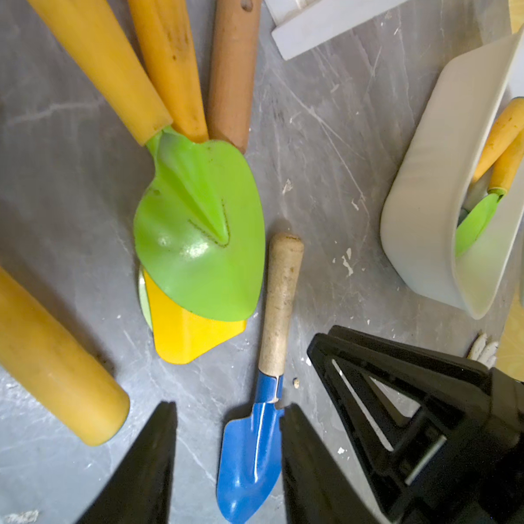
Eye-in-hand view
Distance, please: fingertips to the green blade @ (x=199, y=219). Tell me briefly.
From the end effector fingertips to the green blade @ (x=199, y=219) it is 75 millimetres.

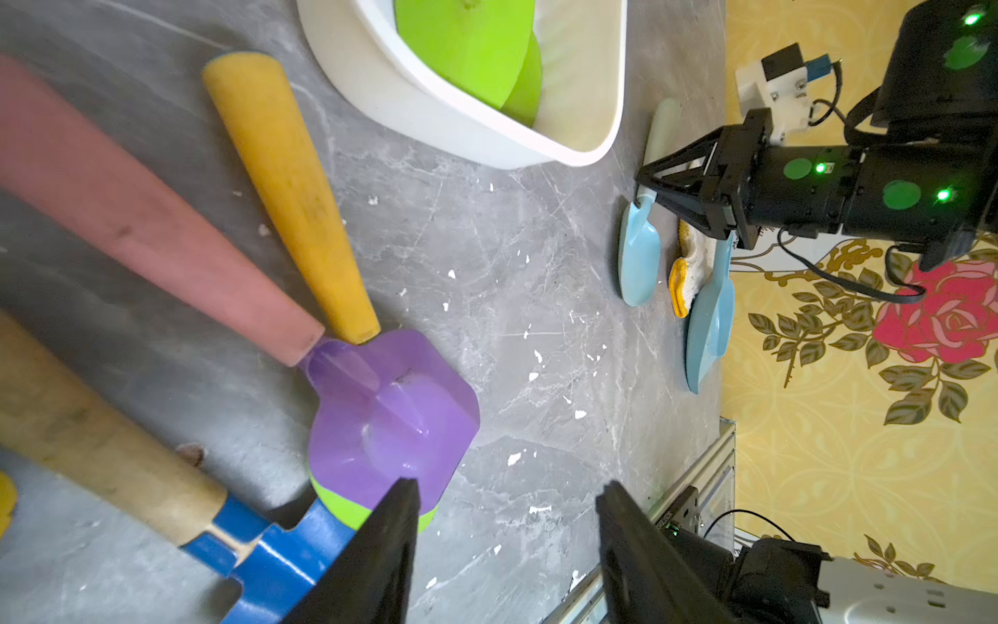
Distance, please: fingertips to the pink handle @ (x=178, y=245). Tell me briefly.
From the end effector fingertips to the pink handle @ (x=178, y=245) it is 114 millimetres.

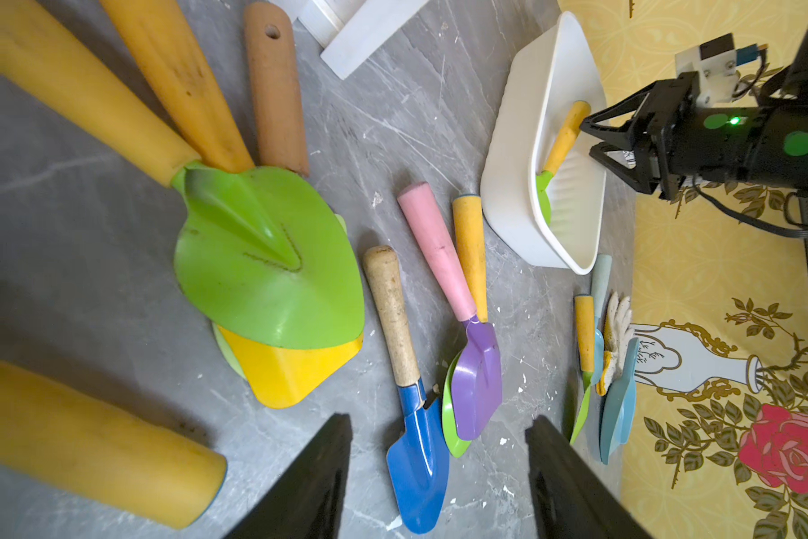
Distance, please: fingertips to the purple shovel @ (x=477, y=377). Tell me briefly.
From the end effector fingertips to the purple shovel @ (x=477, y=377) it is 149 millimetres.

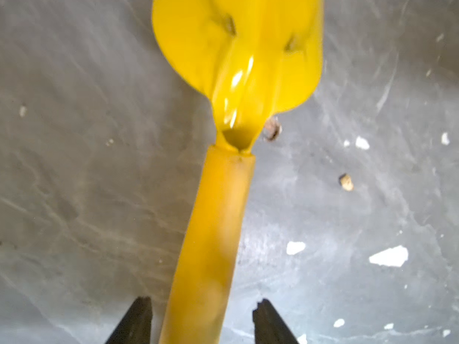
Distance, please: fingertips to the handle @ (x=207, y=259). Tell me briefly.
From the end effector fingertips to the handle @ (x=207, y=259) it is 24 millimetres.

